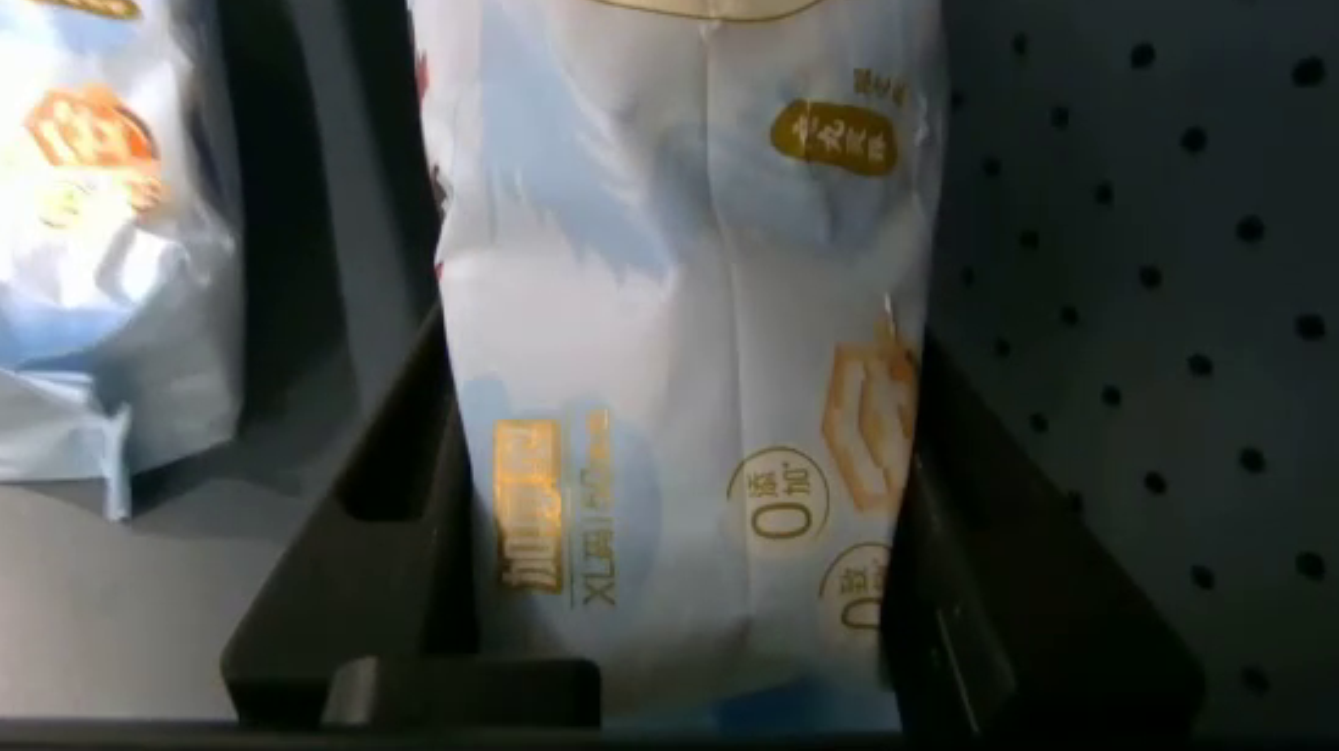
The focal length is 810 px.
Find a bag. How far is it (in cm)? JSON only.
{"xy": [679, 20], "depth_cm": 8.3}
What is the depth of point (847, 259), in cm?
8.5
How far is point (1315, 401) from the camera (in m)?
0.185
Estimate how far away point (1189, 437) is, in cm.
20.9
